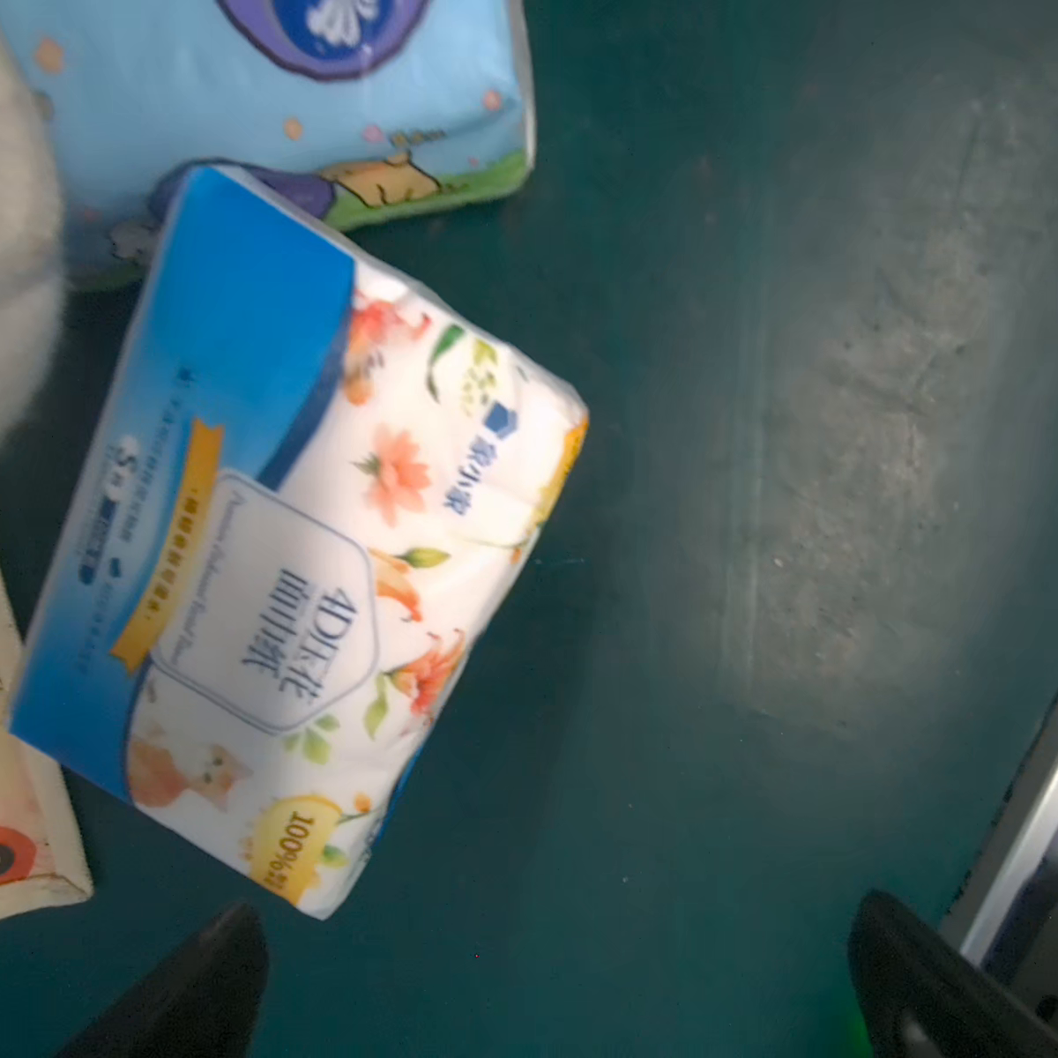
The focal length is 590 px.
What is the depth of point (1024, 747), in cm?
18.9
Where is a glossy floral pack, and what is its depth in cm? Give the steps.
Pixel: (331, 457)
Edges: (128, 800), (404, 277)
Size in the image = √((404 - 128)² + (800 - 277)²) = 591 px
True size ≈ 11.4 cm
Distance from the camera = focal length · true size / size in the image = 590 · 11.4 / 591 = 11.4 cm
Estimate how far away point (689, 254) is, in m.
0.166
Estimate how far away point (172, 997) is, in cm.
6.8
